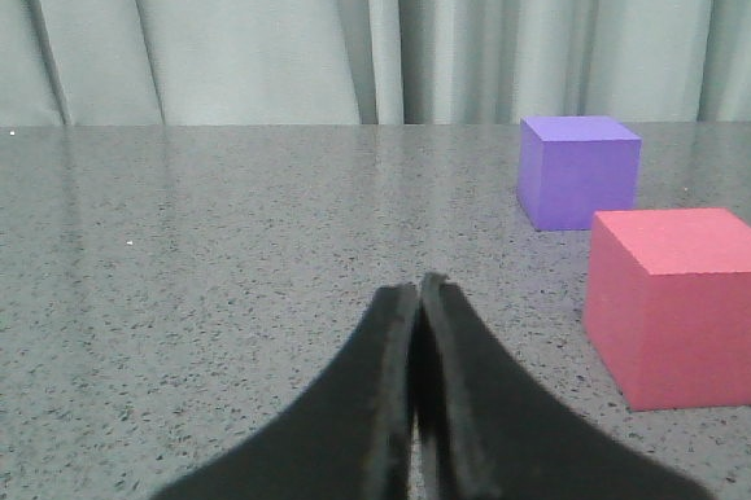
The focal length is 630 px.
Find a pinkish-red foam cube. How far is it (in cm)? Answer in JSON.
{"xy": [695, 298], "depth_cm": 23.1}
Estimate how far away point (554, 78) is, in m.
0.661
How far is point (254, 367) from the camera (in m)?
0.271
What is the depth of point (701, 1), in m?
0.631
